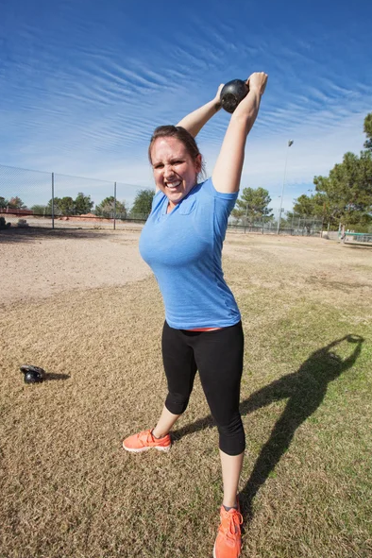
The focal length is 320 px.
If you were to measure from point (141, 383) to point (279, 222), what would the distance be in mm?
36980

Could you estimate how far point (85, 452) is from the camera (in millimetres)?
2230

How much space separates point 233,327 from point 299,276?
27.6ft

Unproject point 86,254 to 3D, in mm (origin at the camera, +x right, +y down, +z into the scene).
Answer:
(-3367, -832, 10733)

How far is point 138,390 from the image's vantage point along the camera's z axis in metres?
3.03

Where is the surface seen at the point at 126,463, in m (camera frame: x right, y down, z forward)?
(-0.41, 1.26, 2.17)

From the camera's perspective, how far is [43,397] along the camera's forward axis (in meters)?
2.81

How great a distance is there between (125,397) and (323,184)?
41.6 m

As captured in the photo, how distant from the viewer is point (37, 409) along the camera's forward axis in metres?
2.65

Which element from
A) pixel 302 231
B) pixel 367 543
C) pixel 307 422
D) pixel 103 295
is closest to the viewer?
pixel 367 543

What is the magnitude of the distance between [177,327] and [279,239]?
94.3ft

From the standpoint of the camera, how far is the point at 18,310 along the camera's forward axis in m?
4.91

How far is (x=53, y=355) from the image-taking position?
359 centimetres

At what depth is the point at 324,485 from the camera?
6.79 ft

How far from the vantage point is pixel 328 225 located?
42771 millimetres

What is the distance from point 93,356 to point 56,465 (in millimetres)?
1581

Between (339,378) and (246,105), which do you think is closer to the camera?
(246,105)

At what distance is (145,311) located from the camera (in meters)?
5.34

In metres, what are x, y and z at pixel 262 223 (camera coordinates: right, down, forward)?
(9.93, -7.20, 40.99)

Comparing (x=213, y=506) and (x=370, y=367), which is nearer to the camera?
(x=213, y=506)

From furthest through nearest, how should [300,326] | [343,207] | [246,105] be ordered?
[343,207] > [300,326] > [246,105]

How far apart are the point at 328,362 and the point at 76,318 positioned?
3.51m
